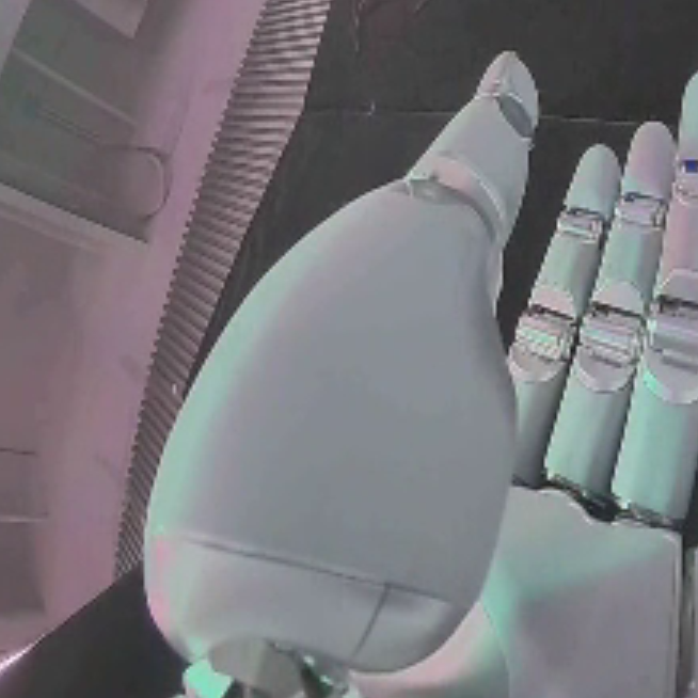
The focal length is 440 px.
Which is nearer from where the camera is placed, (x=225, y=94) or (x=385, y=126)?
(x=385, y=126)

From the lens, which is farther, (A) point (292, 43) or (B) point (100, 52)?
(B) point (100, 52)

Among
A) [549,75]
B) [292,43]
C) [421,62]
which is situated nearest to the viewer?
[549,75]

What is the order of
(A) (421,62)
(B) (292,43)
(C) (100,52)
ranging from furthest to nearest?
(C) (100,52) > (B) (292,43) > (A) (421,62)

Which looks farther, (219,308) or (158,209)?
(158,209)

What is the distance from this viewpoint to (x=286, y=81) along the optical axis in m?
1.289

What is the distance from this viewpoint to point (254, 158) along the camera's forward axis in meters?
1.352

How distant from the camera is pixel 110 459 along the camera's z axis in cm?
181.1

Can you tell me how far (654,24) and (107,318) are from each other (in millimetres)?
2068

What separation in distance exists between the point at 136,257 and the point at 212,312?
0.687 metres

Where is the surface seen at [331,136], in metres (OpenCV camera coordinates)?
(-0.058, -0.445, 1.089)

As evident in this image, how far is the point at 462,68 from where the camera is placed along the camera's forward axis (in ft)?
2.688

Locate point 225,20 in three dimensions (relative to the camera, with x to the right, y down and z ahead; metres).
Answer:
(-0.596, -1.103, 1.652)

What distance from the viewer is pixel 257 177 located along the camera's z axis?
4.335 ft

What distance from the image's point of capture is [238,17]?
1.607 metres

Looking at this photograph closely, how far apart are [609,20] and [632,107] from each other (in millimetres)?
162

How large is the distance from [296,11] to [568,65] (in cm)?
104.6

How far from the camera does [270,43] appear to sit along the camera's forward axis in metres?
1.406

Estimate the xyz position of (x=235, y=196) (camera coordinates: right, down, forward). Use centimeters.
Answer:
(-39.0, -39.1, 140.5)

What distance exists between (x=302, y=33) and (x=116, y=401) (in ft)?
4.715

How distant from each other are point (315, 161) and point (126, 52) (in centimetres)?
125.5

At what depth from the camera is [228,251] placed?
1.382 meters

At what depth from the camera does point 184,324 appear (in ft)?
5.042
